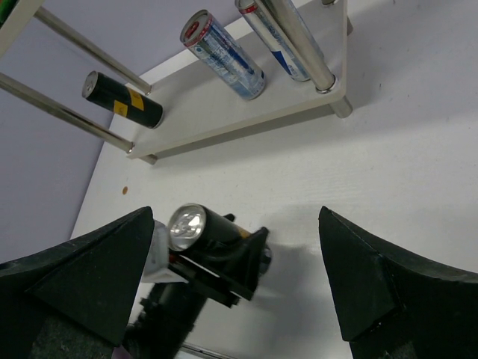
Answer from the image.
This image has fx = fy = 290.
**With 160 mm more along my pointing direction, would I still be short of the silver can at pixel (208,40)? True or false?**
True.

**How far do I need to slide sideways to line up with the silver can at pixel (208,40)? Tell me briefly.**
Close to 45 mm left.

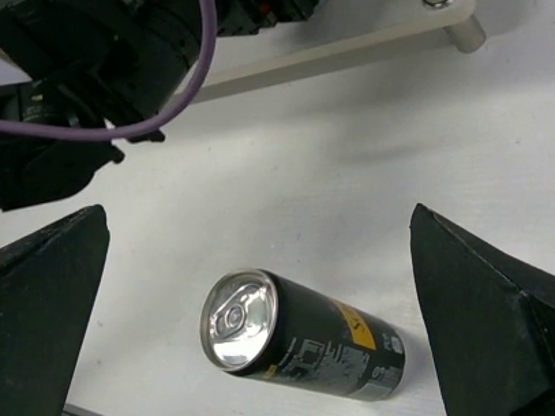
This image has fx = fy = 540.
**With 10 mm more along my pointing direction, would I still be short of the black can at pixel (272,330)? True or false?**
True.

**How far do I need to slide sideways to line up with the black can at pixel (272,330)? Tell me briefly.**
Close to 3 mm right.

